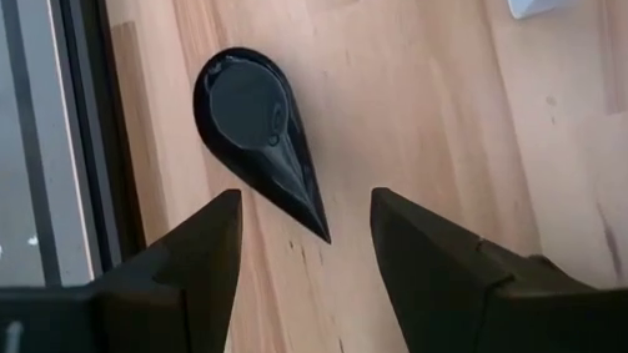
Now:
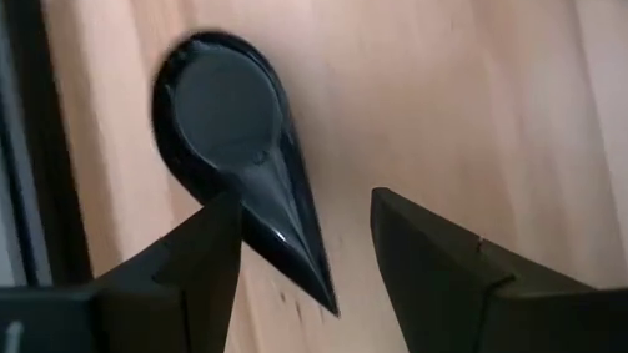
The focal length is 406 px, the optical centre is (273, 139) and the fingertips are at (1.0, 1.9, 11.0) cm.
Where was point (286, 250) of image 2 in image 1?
[294, 198]
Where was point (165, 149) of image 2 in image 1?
[204, 133]
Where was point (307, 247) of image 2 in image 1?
[309, 195]
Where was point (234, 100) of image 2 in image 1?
[256, 96]
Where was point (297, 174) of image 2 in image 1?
[302, 152]
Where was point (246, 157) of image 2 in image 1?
[264, 140]
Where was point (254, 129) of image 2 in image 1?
[269, 119]
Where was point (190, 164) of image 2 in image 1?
[223, 144]
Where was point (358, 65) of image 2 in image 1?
[345, 71]
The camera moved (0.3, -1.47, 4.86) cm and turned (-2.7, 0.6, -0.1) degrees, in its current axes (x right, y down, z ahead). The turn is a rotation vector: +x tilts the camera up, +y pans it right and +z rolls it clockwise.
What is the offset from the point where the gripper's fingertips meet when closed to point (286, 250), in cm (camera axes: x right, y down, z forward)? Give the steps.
Same point in image 1: (294, 198)
Lens distortion: small
Corrected for the turn = (294, 198) rotated by (2.7, -0.6, 0.1) degrees = (290, 179)
Shift in y = 179 − 250 = -71 px
Pixels from centre = 179 − 139 = 40 px
Depth = (focal length × move down − pixels from centre × move ahead) / shift = (406 × (-1.47) − 40 × 4.86) / (-71) = (-596.82 − 194.4) / (-71) = -791.22 / (-71) = 11.1 cm
Right of the camera = (x − centre x) × depth / focal length = (286 − 273) × 11.1 / 406 = 0.4 cm
Down from the camera = (y − centre y) × depth / focal length = (250 − 139) × 11.1 / 406 = 3.0 cm
Offset = (right, down, depth) − fingertips = (0.4, 3.0, 11.1) − (1.0, 1.9, 11.0) = (-0.6, 1.1, 0.1) cm
Between the fingers? maybe
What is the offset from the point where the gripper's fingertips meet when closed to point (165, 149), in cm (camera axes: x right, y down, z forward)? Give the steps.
Same point in image 1: (204, 133)
Lens distortion: small
Corrected for the turn = (204, 133) rotated by (2.7, -0.6, 0.1) degrees = (200, 114)
Shift in x = 200 − 165 = 35 px
Pixels from centre = 200 − 273 = -73 px
Depth = (focal length × move right − pixels from centre × move ahead) / shift = (406 × 0.3 − (-73) × 4.86) / 35 = (121.8 − (-354.78)) / 35 = 476.58 / 35 = 13.6 cm
Right of the camera = (x − centre x) × depth / focal length = (165 − 273) × 13.6 / 406 = -3.6 cm
Down from the camera = (y − centre y) × depth / focal length = (149 − 139) × 13.6 / 406 = 0.3 cm
Offset = (right, down, depth) − fingertips = (-3.6, 0.3, 13.6) − (1.0, 1.9, 11.0) = (-4.6, -1.6, 2.6) cm
Between the fingers? no
